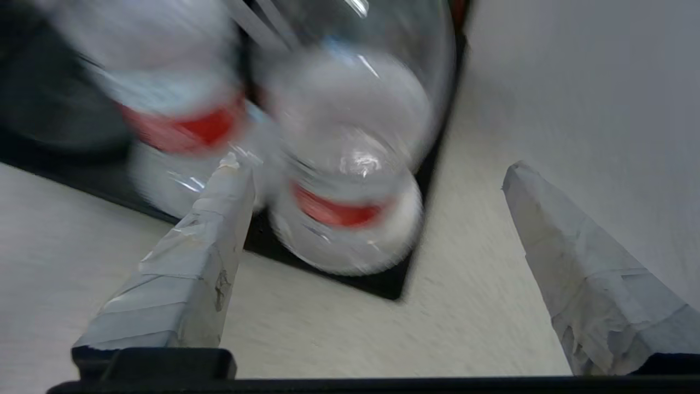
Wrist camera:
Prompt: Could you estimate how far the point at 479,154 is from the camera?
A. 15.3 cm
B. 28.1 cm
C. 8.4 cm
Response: B.

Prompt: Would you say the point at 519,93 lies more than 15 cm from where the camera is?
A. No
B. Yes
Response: B.

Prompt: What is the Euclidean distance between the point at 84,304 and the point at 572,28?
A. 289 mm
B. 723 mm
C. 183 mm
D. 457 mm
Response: D.

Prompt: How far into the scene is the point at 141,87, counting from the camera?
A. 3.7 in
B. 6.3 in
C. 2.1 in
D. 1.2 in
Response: B.

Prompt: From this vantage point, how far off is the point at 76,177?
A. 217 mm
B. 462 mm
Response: A.

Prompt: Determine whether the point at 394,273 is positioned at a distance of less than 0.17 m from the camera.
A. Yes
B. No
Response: B.

